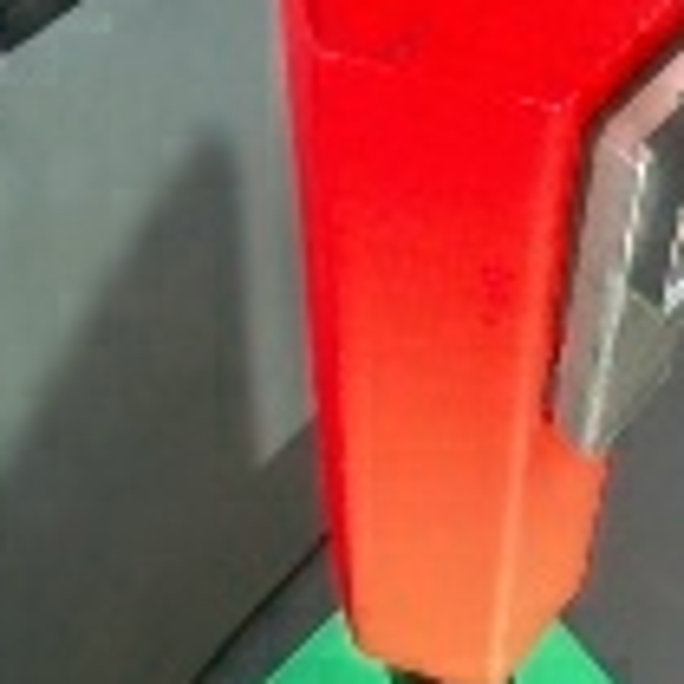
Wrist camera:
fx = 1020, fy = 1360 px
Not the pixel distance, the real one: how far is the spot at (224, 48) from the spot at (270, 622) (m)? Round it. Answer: ~0.20 metres
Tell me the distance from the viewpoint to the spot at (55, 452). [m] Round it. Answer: ~0.42 metres
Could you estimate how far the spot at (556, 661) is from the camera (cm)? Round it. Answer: ~39 centimetres
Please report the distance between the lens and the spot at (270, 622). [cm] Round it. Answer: ~47 centimetres
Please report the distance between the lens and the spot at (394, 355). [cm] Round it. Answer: ~13 centimetres
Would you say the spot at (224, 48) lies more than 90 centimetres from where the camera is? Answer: no
